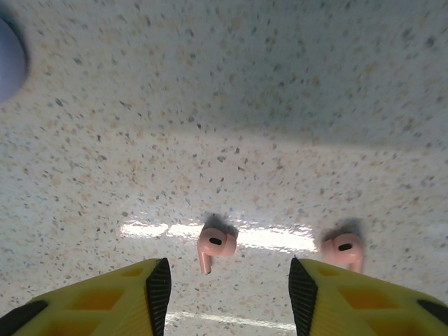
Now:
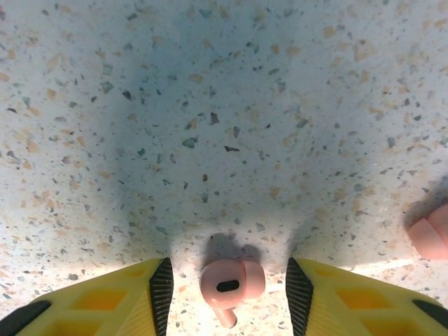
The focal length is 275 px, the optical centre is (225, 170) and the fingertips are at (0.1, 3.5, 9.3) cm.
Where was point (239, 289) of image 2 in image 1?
[220, 246]
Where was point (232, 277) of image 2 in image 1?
[219, 238]
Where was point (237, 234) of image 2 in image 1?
[228, 217]
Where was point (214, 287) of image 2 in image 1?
[208, 238]
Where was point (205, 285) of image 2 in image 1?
[202, 238]
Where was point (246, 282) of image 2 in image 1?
[225, 244]
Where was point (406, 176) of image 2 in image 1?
[326, 212]
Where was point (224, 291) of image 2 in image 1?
[212, 243]
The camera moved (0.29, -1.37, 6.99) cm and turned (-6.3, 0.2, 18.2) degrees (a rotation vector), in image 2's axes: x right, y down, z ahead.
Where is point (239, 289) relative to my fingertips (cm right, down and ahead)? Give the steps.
In image 1: (220, 246)
Lens distortion: small
Without the rotation = (220, 246) rotated by (6.3, -0.2, -18.2) degrees = (238, 213)
Disparity in y = 213 - 289 = -76 px
Pixels from centre = 213 - 170 = 43 px
Depth = (focal length * move down - pixels from centre * move ahead) / disparity = (275 * (-1.37) - 43 * 6.99) / (-76) = (-376.75 - 300.57) / (-76) = -677.32 / (-76) = 8.9 cm
Right of the camera = (x - centre x) * depth / focal length = (239 - 225) * 8.9 / 275 = 0.5 cm
Down from the camera = (y - centre y) * depth / focal length = (289 - 170) * 8.9 / 275 = 3.9 cm
Offset = (right, down, depth) - fingertips = (0.5, 3.9, 8.9) - (0.1, 3.5, 9.3) = (0.4, 0.4, -0.4) cm
Between the fingers? yes
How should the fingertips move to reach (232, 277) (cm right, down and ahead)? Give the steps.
In image 1: (219, 238)
Lens distortion: small
Without the rotation = (219, 238) rotated by (6.3, -0.2, -18.2) degrees = (235, 206)
Disparity in y = 206 - 277 = -71 px
Pixels from centre = 206 - 170 = 36 px
Depth = (focal length * move down - pixels from centre * move ahead) / disparity = (275 * (-1.37) - 36 * 6.99) / (-71) = (-376.75 - 251.64) / (-71) = -628.39 / (-71) = 8.9 cm
Right of the camera = (x - centre x) * depth / focal length = (232 - 225) * 8.9 / 275 = 0.2 cm
Down from the camera = (y - centre y) * depth / focal length = (277 - 170) * 8.9 / 275 = 3.5 cm
Offset = (right, down, depth) - fingertips = (0.2, 3.5, 8.9) - (0.1, 3.5, 9.3) = (0.1, 0.0, -0.4) cm
Between the fingers? yes
